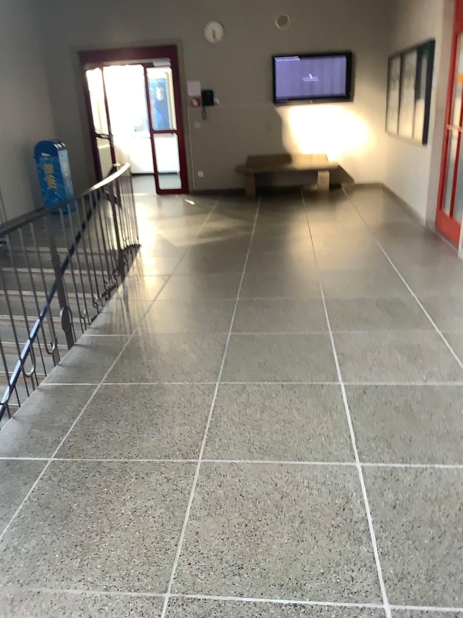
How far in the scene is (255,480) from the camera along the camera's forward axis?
2150mm

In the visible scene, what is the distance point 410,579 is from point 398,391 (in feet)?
3.86

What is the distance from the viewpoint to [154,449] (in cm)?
239

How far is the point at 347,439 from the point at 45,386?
5.64 feet

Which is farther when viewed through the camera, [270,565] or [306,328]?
[306,328]

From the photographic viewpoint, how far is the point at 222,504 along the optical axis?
2.03m

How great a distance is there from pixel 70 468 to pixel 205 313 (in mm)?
1801

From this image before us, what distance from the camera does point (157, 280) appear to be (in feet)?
15.3

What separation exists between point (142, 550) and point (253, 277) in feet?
9.96

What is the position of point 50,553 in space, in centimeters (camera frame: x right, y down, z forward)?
(-66, 88, 186)

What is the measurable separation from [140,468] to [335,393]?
1.10 meters

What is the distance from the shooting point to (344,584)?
1663mm

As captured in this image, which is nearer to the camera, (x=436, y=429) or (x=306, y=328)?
(x=436, y=429)

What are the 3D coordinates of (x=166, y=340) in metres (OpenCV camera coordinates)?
(-0.45, 0.22, 3.49)

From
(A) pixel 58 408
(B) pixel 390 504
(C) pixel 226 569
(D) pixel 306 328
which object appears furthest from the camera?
(D) pixel 306 328

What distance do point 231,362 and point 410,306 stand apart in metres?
1.49

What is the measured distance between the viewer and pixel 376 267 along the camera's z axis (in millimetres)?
4668

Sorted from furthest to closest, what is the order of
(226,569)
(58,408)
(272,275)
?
(272,275)
(58,408)
(226,569)

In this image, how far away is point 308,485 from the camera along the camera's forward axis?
6.91ft

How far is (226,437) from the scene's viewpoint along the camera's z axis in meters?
2.45

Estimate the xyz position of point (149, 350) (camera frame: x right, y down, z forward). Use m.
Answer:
(-0.54, 0.28, 3.37)

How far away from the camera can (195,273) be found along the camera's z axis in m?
4.81

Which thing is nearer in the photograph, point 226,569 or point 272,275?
point 226,569
